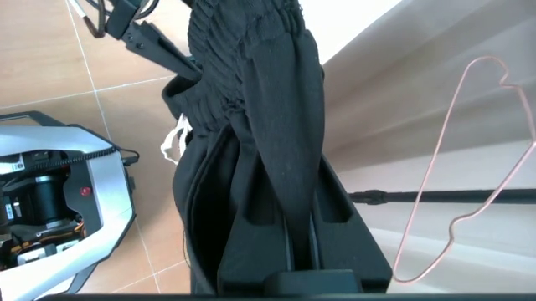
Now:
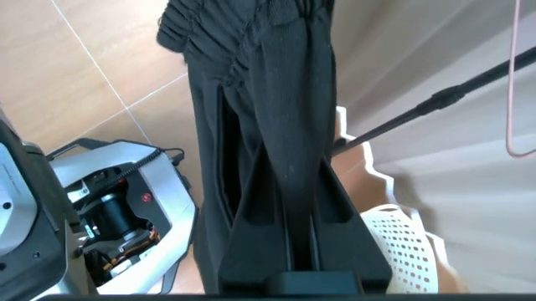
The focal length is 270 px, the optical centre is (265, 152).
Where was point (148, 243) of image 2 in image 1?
[71, 235]
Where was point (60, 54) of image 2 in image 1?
[41, 14]
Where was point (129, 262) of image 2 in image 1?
[43, 251]
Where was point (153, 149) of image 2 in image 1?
[109, 145]
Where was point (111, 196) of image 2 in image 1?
[48, 178]
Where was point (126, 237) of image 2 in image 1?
[48, 225]
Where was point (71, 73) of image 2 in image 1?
[47, 36]
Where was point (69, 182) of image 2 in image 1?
[5, 153]
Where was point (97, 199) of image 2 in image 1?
[31, 178]
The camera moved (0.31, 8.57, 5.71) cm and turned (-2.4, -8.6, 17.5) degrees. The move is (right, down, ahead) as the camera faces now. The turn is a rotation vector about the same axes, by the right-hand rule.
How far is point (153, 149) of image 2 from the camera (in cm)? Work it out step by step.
In image 1: (109, 145)
Lens distortion: small
Corrected for the turn = (109, 145) rotated by (2.4, 8.6, -17.5) degrees = (162, 173)
Disparity in y = 173 - 149 = 24 px
Pixels from centre = 173 - 152 = 21 px
Depth = (focal length · move down - pixels from centre · move ahead) / disparity = (270 · 8.57 - 21 · 5.71) / 24 = (2313.9 - 119.91) / 24 = 2193.99 / 24 = 91.4 cm
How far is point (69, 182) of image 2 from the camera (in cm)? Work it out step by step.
In image 1: (5, 153)
Lens distortion: small
Corrected for the turn = (5, 153) rotated by (2.4, 8.6, -17.5) degrees = (83, 206)
Disparity in y = 206 - 182 = 24 px
Pixels from centre = 206 - 152 = 54 px
Depth = (focal length · move down - pixels from centre · move ahead) / disparity = (270 · 8.57 - 54 · 5.71) / 24 = (2313.9 - 308.34) / 24 = 2005.56 / 24 = 83.6 cm
